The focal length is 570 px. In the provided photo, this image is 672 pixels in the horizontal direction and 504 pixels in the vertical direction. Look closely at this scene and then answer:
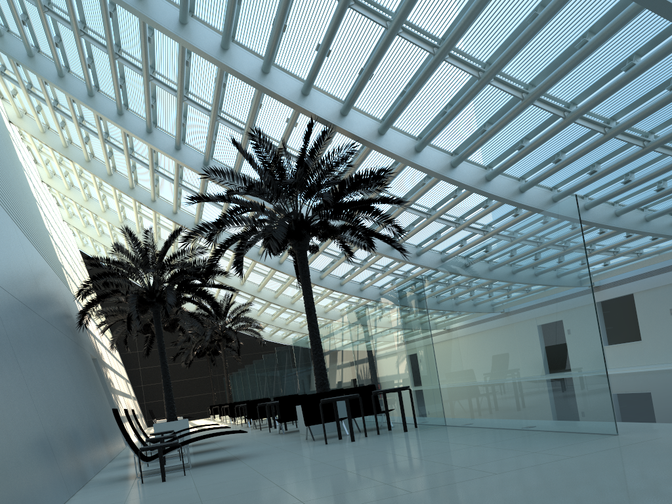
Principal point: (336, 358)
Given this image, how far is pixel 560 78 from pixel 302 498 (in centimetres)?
882

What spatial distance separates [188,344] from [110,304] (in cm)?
1372

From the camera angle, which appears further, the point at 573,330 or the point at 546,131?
the point at 546,131

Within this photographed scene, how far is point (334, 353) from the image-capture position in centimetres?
1536

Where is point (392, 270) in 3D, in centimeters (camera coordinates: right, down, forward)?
(217, -341, 2209)

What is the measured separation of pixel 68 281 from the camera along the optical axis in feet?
69.1

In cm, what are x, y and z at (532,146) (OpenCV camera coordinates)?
(416, -449, 1212)

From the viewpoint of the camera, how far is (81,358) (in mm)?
15543

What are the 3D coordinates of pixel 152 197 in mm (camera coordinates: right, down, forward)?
(-7380, -6489, 23021)

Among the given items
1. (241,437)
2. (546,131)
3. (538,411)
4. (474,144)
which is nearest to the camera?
(538,411)

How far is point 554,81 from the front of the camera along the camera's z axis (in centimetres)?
1007

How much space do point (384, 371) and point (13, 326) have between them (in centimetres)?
697

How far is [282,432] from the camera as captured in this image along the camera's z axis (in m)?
14.6

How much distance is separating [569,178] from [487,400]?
8.11 m

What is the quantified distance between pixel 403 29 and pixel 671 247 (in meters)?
12.2

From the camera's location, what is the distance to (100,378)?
20408 millimetres

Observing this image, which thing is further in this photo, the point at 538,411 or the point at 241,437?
the point at 241,437

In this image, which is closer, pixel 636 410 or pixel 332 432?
pixel 636 410

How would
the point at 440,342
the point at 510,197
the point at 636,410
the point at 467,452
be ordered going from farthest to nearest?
the point at 510,197 > the point at 440,342 > the point at 636,410 > the point at 467,452

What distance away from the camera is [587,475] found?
14.6ft

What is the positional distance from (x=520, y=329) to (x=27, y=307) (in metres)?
8.46

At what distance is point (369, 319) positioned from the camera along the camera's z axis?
41.6 ft

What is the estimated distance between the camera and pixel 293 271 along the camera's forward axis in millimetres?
24894
